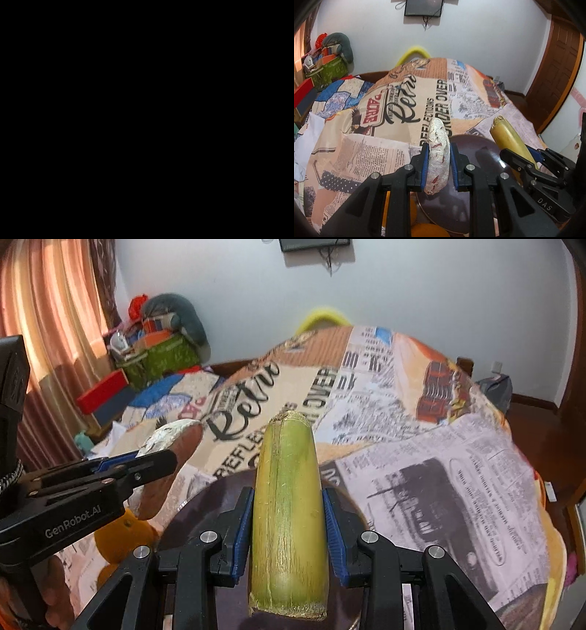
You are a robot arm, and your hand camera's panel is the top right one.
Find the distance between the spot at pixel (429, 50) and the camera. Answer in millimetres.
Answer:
Somewhere near 1181 millimetres.
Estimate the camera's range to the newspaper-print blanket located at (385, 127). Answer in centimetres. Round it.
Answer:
22 centimetres from the camera.
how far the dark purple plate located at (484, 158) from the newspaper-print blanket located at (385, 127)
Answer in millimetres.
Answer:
The distance is about 217 millimetres.
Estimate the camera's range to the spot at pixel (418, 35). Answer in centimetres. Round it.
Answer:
That's 103 centimetres.
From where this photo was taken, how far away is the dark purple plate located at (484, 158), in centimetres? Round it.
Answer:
20 centimetres or so.
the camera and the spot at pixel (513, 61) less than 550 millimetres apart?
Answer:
nope
